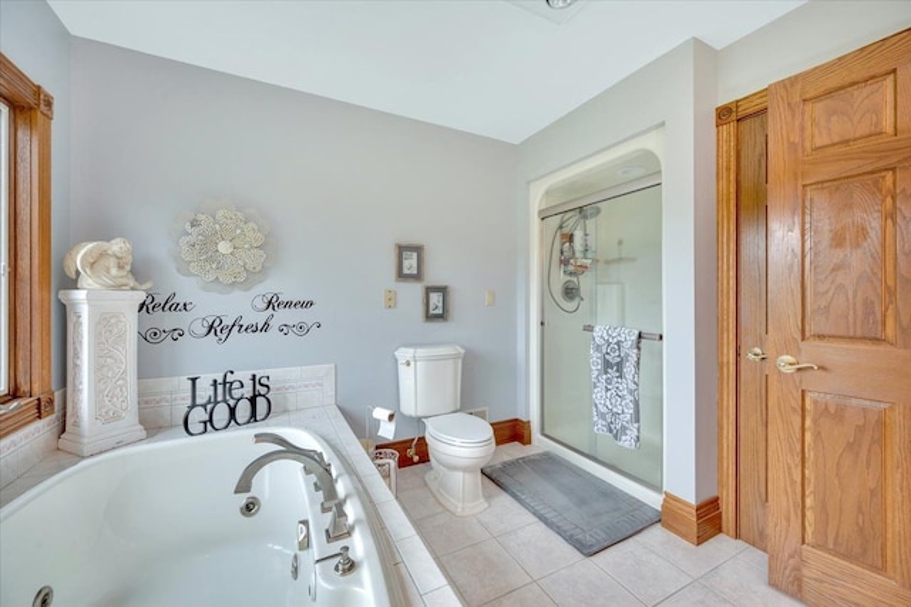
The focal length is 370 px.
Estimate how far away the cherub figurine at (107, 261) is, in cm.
155.6
